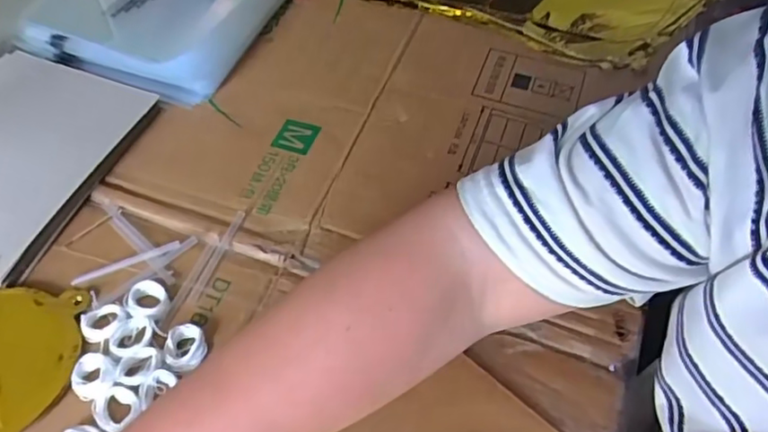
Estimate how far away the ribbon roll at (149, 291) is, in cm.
40.5
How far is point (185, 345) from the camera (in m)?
0.38
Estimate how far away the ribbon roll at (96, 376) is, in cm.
37.4
